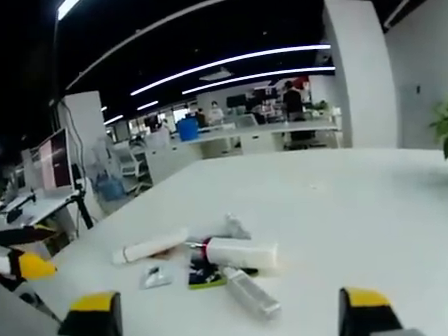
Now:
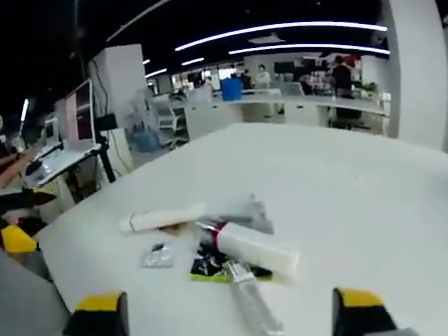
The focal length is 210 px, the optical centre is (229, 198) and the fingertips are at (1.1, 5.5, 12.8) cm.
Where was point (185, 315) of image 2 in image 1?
[191, 317]
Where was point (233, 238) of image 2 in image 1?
[220, 248]
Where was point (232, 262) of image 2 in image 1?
[223, 267]
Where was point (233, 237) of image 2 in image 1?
[219, 247]
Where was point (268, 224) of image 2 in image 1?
[246, 234]
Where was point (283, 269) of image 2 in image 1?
[266, 264]
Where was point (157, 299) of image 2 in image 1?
[163, 310]
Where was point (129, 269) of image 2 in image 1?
[131, 292]
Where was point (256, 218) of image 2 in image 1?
[235, 233]
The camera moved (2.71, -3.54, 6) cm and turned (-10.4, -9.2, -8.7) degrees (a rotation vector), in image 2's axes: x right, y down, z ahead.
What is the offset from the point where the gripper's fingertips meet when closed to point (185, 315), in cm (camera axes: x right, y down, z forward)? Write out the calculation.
Match in image 1: (191, 317)
Lens distortion: large, but it mostly cancels out here
Corrected for the turn = (191, 317) rotated by (10.4, 9.2, 8.7) degrees = (214, 265)
Disparity in y = 265 - 315 = -50 px
Pixels from centre = 265 - 198 = 67 px
Depth = (focal length * move down - pixels from centre * move ahead) / disparity = (210 * (-3.54) - 67 * 6) / (-50) = (-743.4 - 402) / (-50) = -1145.4 / (-50) = 22.9 cm
Right of the camera: about -5.4 cm
Down from the camera: about 14.6 cm
From the fingertips = (right, down, depth) - fingertips = (-5.4, 14.6, 22.9) - (1.1, 5.5, 12.8) = (-6.5, 9.1, 10.1) cm
Between the fingers? no
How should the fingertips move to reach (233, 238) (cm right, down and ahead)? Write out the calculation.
Match in image 1: (220, 248)
Lens distortion: small
Corrected for the turn = (220, 248) rotated by (10.4, 9.2, 8.7) degrees = (249, 210)
Disparity in y = 210 - 238 = -28 px
Pixels from centre = 210 - 198 = 12 px
Depth = (focal length * move down - pixels from centre * move ahead) / disparity = (210 * (-3.54) - 12 * 6) / (-28) = (-743.4 - 72) / (-28) = -815.4 / (-28) = 29.1 cm
Right of the camera = (x - centre x) * depth / focal length = (233 - 229) * 29.1 / 210 = 0.6 cm
Down from the camera = (y - centre y) * depth / focal length = (238 - 198) * 29.1 / 210 = 5.5 cm
From the fingertips = (right, down, depth) - fingertips = (0.6, 5.5, 29.1) - (1.1, 5.5, 12.8) = (-0.5, 0.0, 16.3) cm
Between the fingers? no
